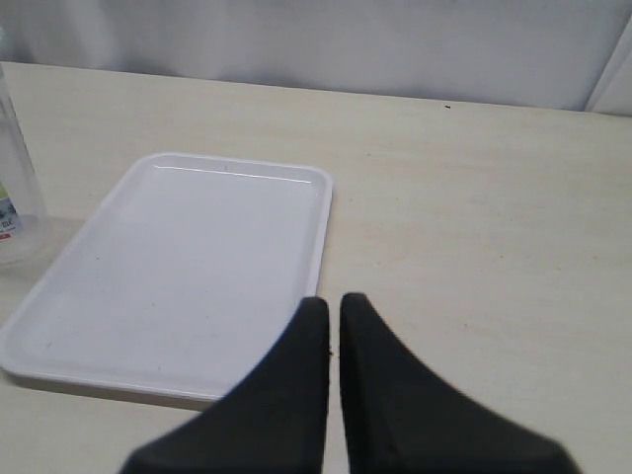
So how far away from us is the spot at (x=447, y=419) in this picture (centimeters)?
about 6.3 cm
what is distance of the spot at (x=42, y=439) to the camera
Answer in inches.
about 11.2 in
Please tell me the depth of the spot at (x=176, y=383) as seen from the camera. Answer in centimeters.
about 31.6 cm
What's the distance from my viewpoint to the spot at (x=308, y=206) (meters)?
about 0.473 m
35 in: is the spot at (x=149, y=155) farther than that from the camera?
no
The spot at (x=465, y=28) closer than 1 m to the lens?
yes
